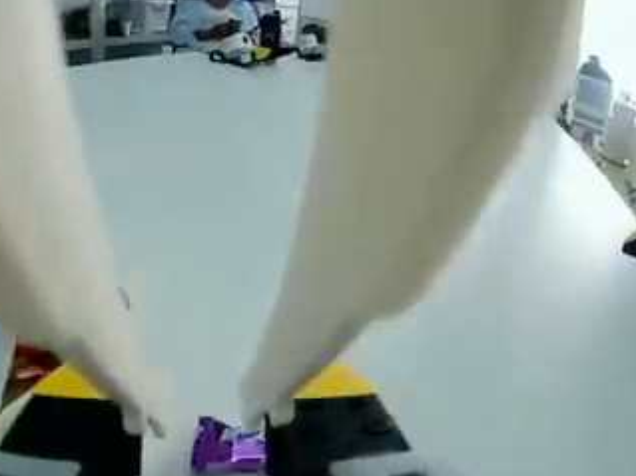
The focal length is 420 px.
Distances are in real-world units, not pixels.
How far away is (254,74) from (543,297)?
2.703ft

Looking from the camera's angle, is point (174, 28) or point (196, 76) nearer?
point (196, 76)

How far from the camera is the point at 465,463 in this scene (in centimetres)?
15.8

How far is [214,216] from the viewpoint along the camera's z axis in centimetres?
30.9

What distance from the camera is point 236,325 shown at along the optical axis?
8.38 inches

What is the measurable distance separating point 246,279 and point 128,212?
114 mm

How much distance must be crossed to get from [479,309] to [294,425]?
0.210 meters

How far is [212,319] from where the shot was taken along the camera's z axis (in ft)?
0.698

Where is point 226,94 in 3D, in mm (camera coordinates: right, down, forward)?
(-154, -248, 687)

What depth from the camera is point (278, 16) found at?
4.662 ft

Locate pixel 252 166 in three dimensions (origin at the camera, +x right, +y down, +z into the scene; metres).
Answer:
(-0.065, -0.071, 0.410)

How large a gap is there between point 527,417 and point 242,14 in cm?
245.1

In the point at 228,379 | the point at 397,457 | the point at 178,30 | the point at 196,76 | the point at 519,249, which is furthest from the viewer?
the point at 178,30

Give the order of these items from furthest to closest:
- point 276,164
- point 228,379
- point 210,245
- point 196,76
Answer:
point 196,76 → point 276,164 → point 210,245 → point 228,379

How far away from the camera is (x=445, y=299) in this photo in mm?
264

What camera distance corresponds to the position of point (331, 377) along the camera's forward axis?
0.101 m

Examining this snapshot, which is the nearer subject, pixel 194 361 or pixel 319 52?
pixel 194 361

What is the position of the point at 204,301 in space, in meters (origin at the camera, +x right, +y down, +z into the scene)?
(-0.061, 0.036, 0.223)

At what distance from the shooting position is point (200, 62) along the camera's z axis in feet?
3.334

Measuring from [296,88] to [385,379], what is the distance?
71.4 centimetres

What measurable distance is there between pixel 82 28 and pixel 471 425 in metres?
2.916

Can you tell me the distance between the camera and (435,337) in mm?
230
